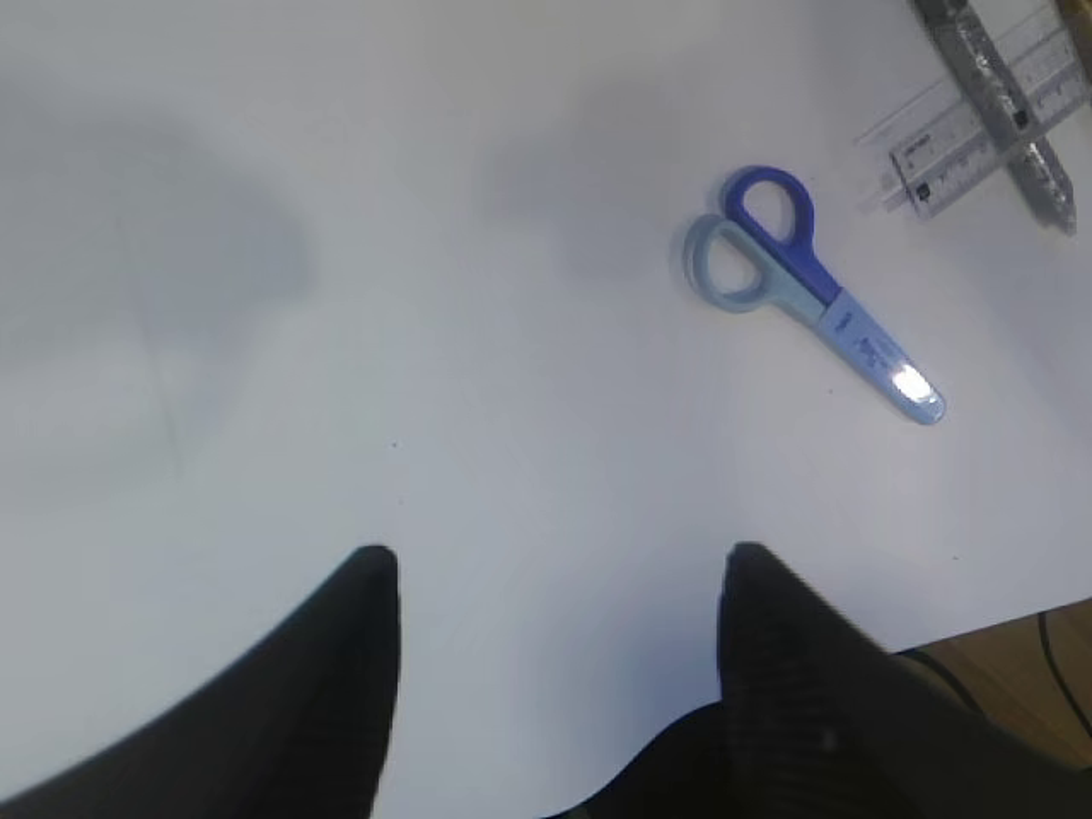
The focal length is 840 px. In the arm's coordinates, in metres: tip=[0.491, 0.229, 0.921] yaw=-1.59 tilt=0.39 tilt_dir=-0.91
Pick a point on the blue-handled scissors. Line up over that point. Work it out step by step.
Blue-handled scissors: pixel (802, 290)
Where the gripper would land: (417, 435)
Offset right in the picture: about 0.126 m
Offset up in the picture: about 0.041 m
Picture right, in the arm's axes = (cos(yaw), sin(yaw)) = (cos(-1.59), sin(-1.59)) = (-0.019, -1.000)
Picture up, in the arm's axes = (-sin(yaw), cos(yaw)) = (1.000, -0.019)
Move = offset right * picture right + offset up * picture up = 0.126 * (-0.019, -1.000) + 0.041 * (1.000, -0.019) = (0.039, -0.127) m
Goal = tip + move = (0.491, 0.229) + (0.039, -0.127) = (0.530, 0.102) m
Length of the move = sqrt(0.039^2 + (-0.127)^2) = 0.133 m
Lined up before moving (within 0.02 m)? 0.133 >= 0.02, so no
